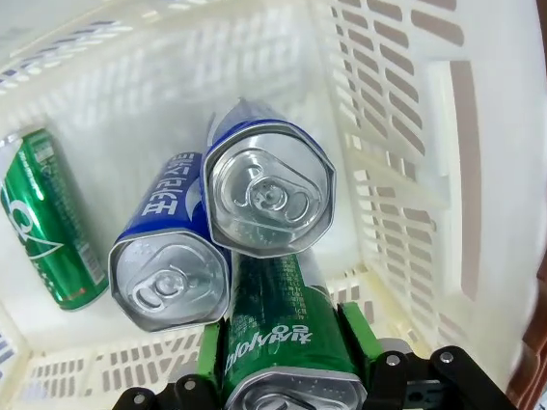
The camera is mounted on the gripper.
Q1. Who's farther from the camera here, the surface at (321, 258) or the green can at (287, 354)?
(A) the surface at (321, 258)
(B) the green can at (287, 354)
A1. (A)

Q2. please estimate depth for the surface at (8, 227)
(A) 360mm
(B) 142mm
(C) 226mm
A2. (C)

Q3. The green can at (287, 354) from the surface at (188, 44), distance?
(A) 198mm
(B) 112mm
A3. (A)

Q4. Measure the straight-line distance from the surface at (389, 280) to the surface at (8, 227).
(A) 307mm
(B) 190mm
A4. (A)

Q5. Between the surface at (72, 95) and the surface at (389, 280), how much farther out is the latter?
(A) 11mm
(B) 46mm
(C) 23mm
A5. (B)

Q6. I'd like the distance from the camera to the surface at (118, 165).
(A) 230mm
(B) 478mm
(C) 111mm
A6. (A)

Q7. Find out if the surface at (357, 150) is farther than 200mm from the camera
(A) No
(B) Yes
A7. (B)

